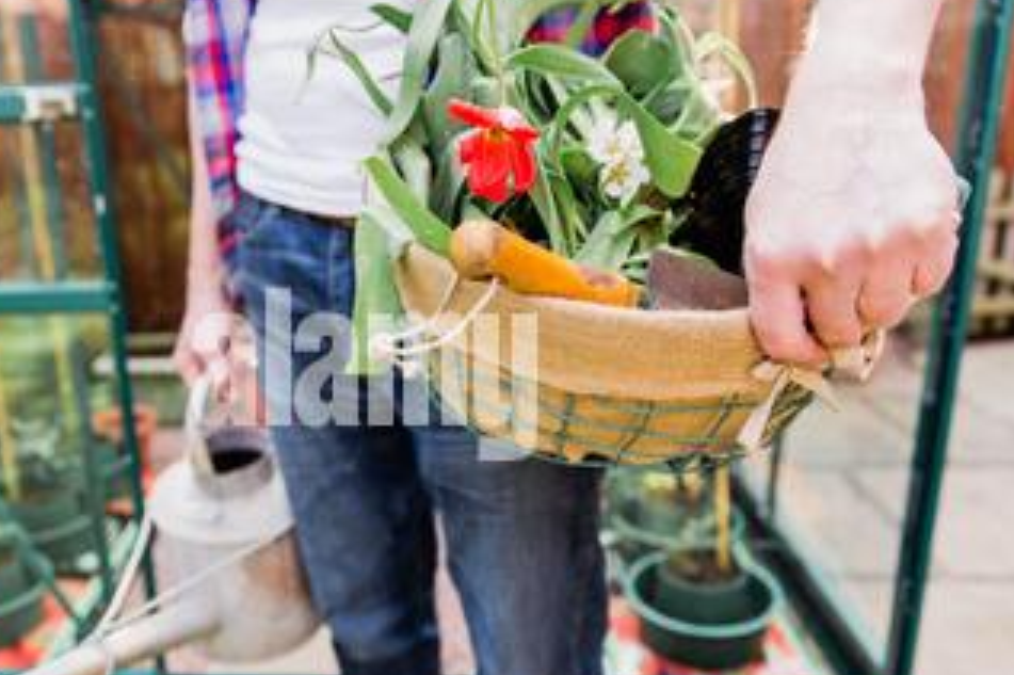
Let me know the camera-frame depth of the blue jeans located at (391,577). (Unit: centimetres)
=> 161.0 cm
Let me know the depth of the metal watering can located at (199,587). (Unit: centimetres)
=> 168.2 cm
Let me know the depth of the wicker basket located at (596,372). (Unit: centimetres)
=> 99.6 cm
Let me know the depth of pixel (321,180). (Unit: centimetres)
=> 137.5 cm
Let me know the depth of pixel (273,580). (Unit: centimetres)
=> 167.6 cm
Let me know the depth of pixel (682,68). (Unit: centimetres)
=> 118.5 cm
